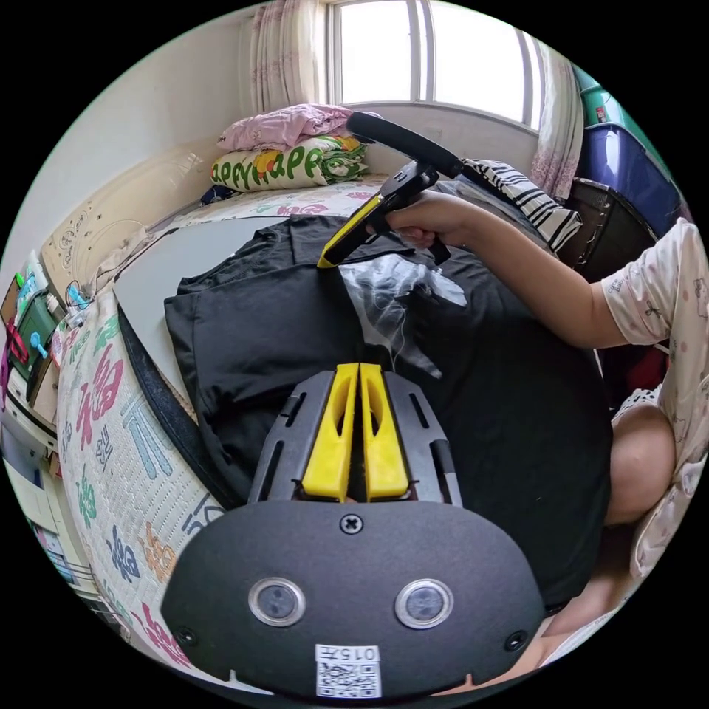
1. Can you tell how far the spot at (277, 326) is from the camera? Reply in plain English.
From where the picture was taken, the spot at (277, 326) is about 25.6 cm away.
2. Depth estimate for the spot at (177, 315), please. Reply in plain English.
In this image, the depth of the spot at (177, 315) is roughly 26.9 cm.
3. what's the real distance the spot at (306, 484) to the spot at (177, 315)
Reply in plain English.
The distance from the spot at (306, 484) to the spot at (177, 315) is 37.5 cm.
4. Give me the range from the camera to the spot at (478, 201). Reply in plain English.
The spot at (478, 201) has a depth from the camera of 53.4 cm.
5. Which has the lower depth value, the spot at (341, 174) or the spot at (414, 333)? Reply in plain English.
When the spot at (341, 174) and the spot at (414, 333) are compared by distance to the camera, the closer is the spot at (414, 333).
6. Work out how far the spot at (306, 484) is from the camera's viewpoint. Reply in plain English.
In camera coordinates, the spot at (306, 484) has a depth of 6.2 cm.
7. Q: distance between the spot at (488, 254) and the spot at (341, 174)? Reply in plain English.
Going straight from the spot at (488, 254) to the spot at (341, 174) covers 139.7 cm.
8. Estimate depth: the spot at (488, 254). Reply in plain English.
The image puts the spot at (488, 254) at a depth of 21.9 cm.
